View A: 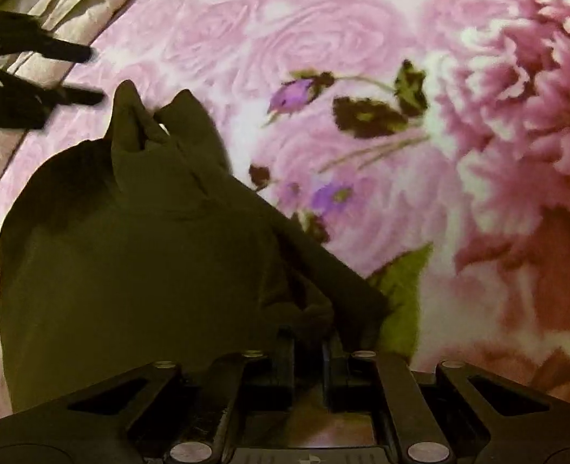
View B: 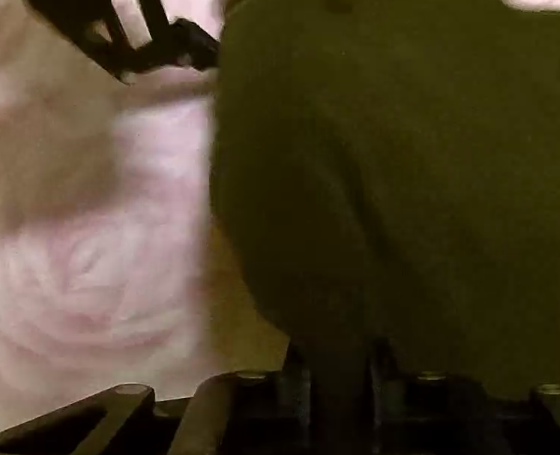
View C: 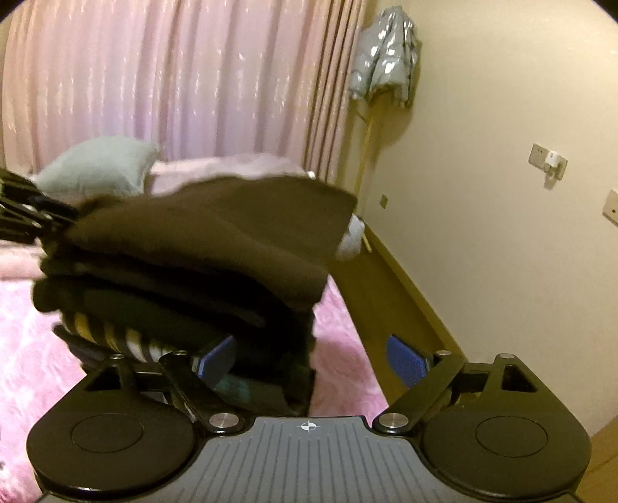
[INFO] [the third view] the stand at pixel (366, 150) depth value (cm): 177
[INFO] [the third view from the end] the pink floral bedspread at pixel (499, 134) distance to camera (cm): 20
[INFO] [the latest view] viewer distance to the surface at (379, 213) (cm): 189
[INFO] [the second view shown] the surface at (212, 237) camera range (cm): 23
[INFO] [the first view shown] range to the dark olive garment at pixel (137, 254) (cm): 21
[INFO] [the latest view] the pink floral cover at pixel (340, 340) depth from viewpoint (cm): 55
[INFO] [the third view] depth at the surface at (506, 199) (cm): 97
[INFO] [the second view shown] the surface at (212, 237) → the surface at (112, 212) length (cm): 5
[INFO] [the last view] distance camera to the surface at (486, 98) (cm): 99
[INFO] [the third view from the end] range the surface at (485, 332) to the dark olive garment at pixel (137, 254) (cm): 18
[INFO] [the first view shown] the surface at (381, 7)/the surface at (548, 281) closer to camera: surface at (548, 281)
